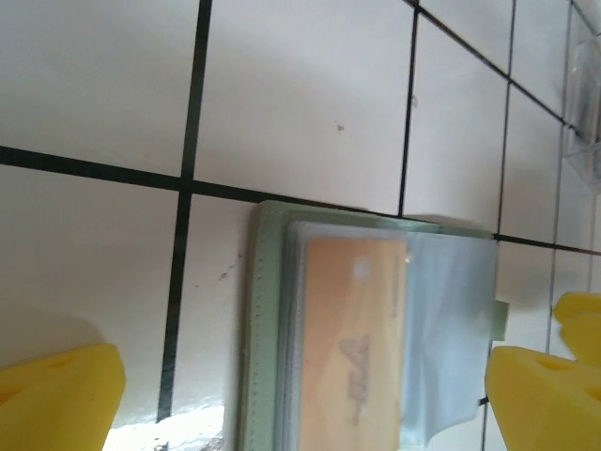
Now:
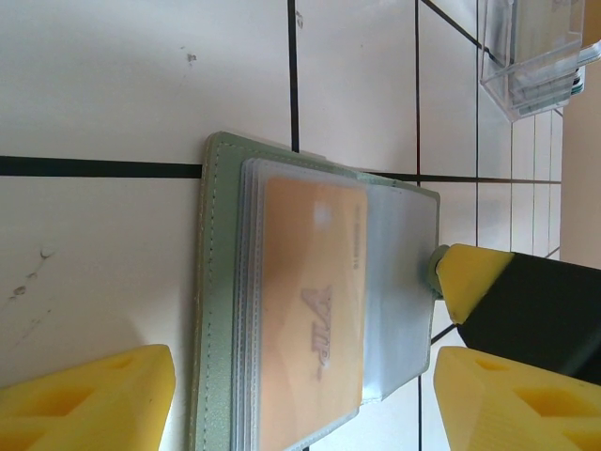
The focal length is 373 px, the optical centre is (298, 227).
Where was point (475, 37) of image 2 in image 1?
[561, 115]
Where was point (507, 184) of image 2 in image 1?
[586, 255]
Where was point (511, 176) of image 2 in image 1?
[591, 247]
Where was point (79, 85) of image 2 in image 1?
[274, 145]
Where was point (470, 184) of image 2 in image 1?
[548, 250]
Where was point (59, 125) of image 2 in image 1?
[260, 170]
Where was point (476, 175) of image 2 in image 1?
[554, 242]
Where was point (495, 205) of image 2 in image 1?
[573, 277]
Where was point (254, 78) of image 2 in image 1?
[378, 145]
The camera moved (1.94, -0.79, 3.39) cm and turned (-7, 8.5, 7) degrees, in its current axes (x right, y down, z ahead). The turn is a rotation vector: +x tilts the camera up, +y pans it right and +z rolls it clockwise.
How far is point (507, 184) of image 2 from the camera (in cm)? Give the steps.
Same point in image 1: (586, 255)
Lens distortion: small
Without the rotation = (586, 255) rotated by (7, -8.5, -7) degrees = (506, 180)
Shift in y = 180 - 184 = -4 px, too small to triangulate
Depth by eye ≈ 34.5 cm
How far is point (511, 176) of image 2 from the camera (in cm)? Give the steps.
Same point in image 1: (591, 247)
Lens distortion: small
Without the rotation = (591, 247) rotated by (7, -8.5, -7) degrees = (509, 172)
Shift in y = 172 - 176 = -4 px, too small to triangulate
Depth by eye ≈ 35.3 cm
